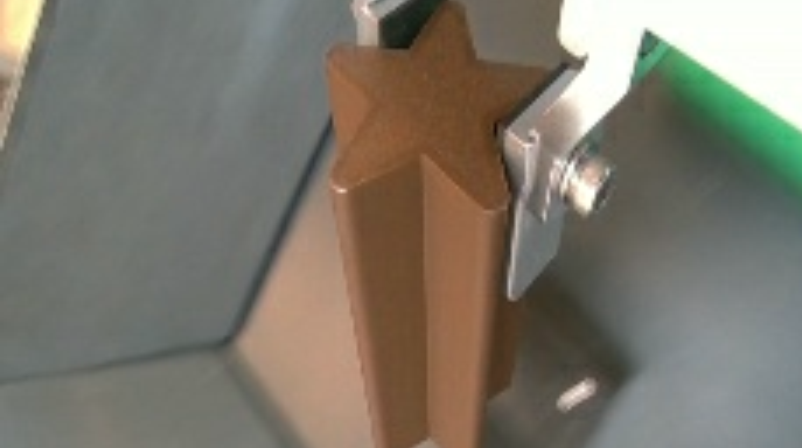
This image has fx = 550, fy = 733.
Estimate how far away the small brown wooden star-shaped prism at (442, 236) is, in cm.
11.5
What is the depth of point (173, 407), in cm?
48.8
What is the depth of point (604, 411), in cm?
37.0
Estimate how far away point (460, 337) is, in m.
0.139
